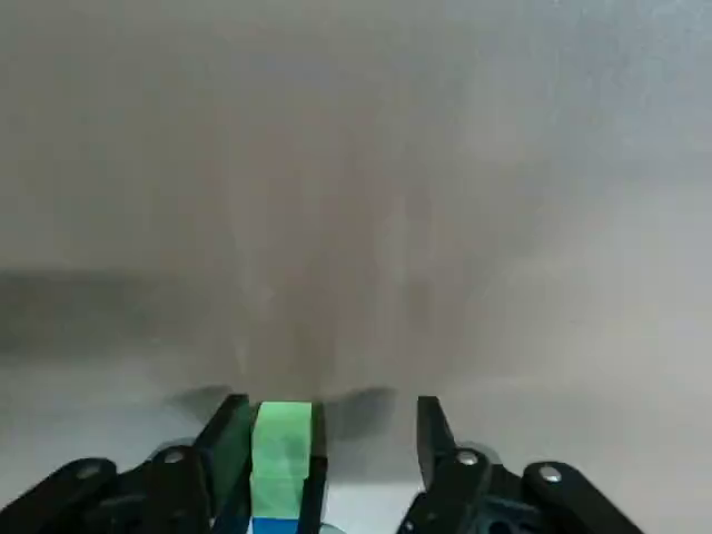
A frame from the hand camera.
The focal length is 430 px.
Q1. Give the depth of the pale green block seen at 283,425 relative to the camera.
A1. 147 mm.

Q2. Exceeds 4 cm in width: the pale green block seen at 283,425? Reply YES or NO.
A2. NO.

